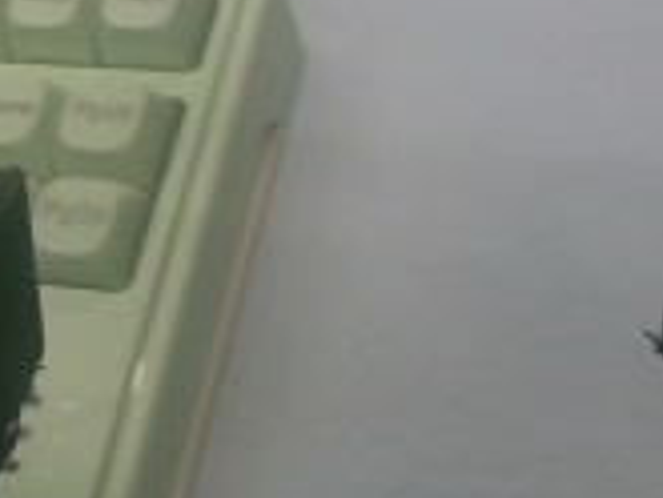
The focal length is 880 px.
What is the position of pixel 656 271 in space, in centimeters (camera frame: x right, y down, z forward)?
(5.9, 0.4, 16.3)

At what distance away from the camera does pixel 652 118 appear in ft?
0.60

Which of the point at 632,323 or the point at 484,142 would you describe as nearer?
the point at 632,323

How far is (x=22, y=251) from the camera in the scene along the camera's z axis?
0.09 m

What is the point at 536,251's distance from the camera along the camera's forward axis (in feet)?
0.55

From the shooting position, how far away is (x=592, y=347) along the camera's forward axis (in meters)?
0.16

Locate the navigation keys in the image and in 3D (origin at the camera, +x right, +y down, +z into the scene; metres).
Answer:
[46,122], at (-0.049, -0.022, 0.148)

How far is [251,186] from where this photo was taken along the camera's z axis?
169 mm

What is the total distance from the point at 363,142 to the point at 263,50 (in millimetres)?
30

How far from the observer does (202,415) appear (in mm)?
149

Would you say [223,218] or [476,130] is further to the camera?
[476,130]

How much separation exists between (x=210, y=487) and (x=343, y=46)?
10.6 cm

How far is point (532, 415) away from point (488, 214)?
0.137ft

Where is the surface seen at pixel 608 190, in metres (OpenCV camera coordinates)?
(0.054, -0.012, 0.173)

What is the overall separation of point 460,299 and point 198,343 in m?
0.05

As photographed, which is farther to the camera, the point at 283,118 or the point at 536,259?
the point at 283,118

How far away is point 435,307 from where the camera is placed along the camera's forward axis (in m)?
0.16

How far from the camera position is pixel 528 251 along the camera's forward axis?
168mm
